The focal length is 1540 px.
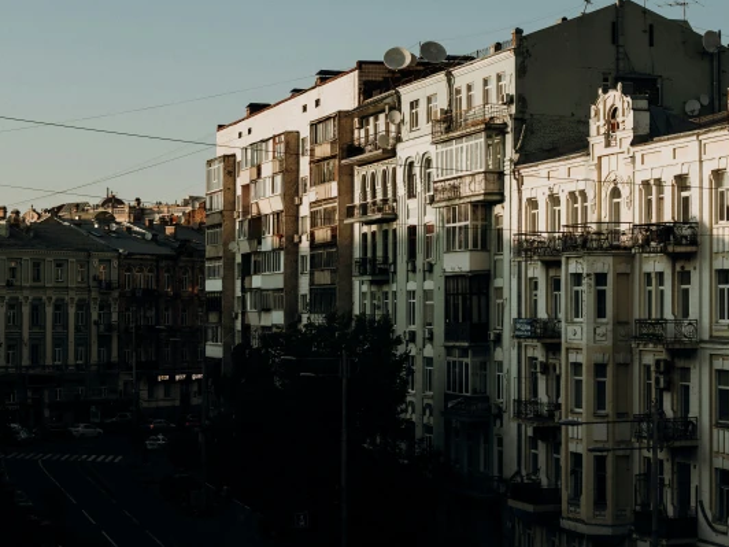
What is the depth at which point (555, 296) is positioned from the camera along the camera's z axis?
5677 centimetres

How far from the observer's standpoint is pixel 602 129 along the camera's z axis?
5375 centimetres

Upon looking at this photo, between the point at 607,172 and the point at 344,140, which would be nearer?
the point at 607,172

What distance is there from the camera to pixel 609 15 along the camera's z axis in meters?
61.4

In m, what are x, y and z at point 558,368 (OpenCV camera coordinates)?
(7.07, 3.44, 56.39)

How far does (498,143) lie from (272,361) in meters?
13.7

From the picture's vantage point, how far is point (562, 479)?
54.6 metres

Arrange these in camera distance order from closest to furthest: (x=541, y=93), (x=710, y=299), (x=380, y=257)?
(x=710, y=299) < (x=541, y=93) < (x=380, y=257)

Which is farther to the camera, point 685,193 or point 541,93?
point 541,93

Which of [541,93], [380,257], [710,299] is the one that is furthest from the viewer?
[380,257]

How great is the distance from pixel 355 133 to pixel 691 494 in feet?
110

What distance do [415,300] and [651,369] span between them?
764 inches

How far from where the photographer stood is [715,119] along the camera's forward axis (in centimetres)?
5242

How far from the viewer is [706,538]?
158ft

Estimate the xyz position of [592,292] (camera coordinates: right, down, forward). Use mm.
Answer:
(7740, 648, 52474)

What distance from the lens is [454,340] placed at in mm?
64026

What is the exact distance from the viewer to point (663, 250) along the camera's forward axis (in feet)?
163

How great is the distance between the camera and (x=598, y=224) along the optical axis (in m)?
53.2

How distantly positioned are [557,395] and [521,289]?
492 centimetres

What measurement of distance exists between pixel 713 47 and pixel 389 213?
1657cm

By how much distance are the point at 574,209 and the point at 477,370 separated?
9805 mm

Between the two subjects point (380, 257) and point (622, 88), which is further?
point (380, 257)

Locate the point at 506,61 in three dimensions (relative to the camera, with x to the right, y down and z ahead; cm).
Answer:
(562, -842, 6095)
